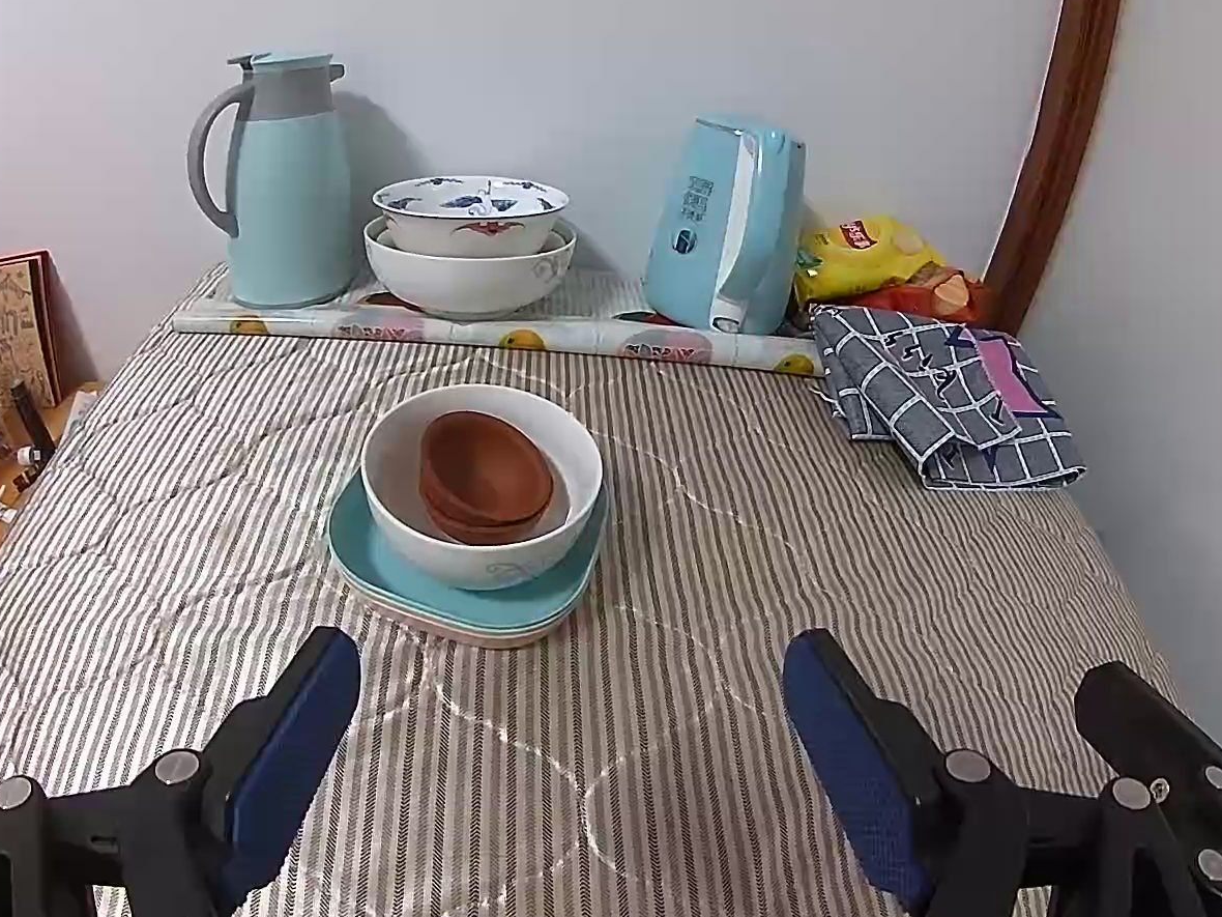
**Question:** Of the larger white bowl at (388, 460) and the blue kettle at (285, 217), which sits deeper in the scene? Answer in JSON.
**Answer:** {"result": "blue kettle"}

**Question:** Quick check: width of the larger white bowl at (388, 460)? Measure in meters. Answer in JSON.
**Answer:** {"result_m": 0.118}

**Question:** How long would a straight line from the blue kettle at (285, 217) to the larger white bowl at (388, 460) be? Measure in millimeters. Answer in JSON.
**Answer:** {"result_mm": 327}

